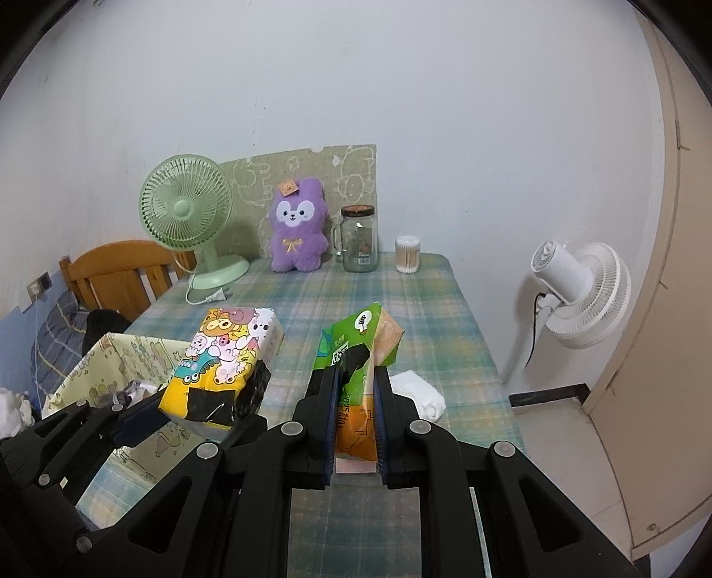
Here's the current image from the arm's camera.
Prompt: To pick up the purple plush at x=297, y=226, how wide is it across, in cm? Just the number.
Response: 12.8

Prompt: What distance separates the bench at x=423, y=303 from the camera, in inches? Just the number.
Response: 19.1

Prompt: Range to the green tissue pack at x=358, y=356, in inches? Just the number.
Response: 4.6

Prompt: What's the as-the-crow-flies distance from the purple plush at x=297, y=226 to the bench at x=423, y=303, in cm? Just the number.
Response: 31.8

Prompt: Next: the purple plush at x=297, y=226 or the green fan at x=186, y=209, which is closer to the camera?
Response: green fan

